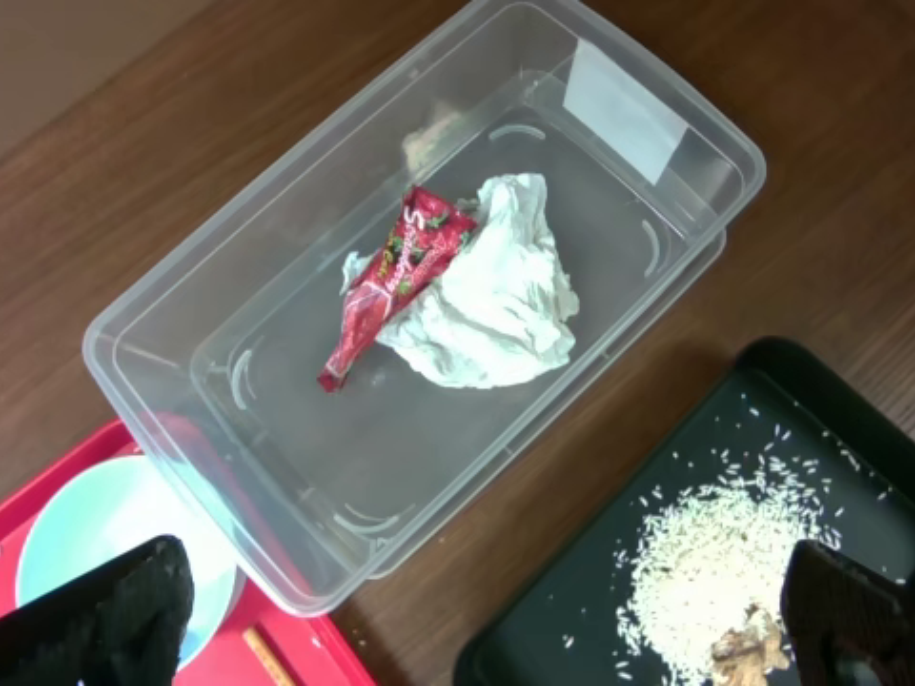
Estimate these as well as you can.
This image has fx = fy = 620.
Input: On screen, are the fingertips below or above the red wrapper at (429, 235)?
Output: Below
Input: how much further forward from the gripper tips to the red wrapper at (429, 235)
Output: 300 mm
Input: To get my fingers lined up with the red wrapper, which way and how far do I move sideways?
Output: Left 36 mm
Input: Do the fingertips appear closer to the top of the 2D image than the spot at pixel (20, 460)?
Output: No
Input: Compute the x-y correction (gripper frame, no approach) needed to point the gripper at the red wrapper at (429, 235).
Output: Left 36 mm; down 27 mm
